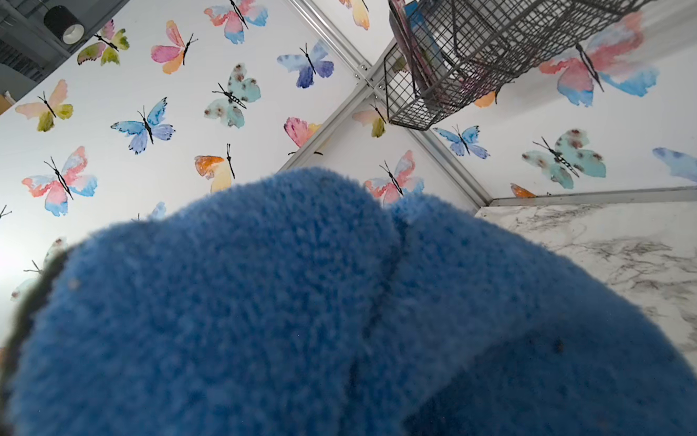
Input: I'm trying to figure out if the spot at (x=670, y=245) or the spot at (x=280, y=72) is closer to the camera. Which?
Output: The spot at (x=670, y=245)
Input: From this vantage point, how far off is the spot at (x=389, y=147)?
Output: ~88.0 centimetres
Input: please estimate depth for the spot at (x=0, y=340)
Output: ~67.7 centimetres
Input: What is the distance between the camera and the spot at (x=163, y=92)?
Output: ~77.6 centimetres
Input: Estimate the distance from the camera to the spot at (x=140, y=169).
Output: ~76.8 centimetres
Input: how far away is the spot at (x=492, y=180) from the camera in this shot
Output: ~84.3 centimetres
Input: I need the actual distance from the spot at (x=280, y=72) to the spot at (x=670, y=245), not the on-screen one.
Output: ~74.1 centimetres
